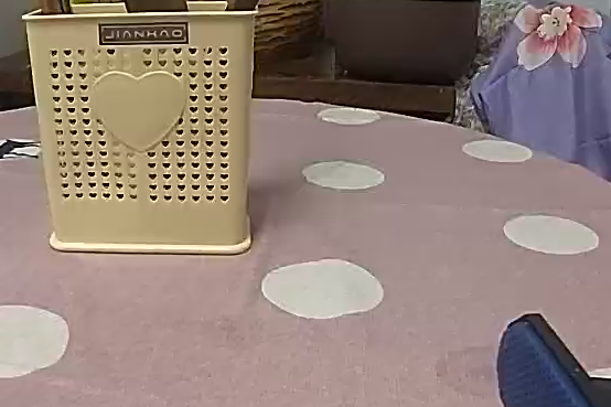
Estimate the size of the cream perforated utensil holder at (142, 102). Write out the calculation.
True span ≈ 15.5 cm
Edge pixels: (138, 14), (138, 252)
Span in the image = 252 - 14 = 238 px
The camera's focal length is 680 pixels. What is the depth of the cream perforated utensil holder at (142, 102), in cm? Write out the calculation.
Depth = focal length × true span / span in the image = 680 × 15.5 / 238 = 44.3 cm
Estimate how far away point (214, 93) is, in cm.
40.9
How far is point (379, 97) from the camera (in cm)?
96.2
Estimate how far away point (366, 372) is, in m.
0.31
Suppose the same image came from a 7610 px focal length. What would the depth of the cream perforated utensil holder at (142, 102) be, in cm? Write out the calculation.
Depth = focal length × true span / span in the image = 7610 × 15.5 / 238 = 495.6 cm
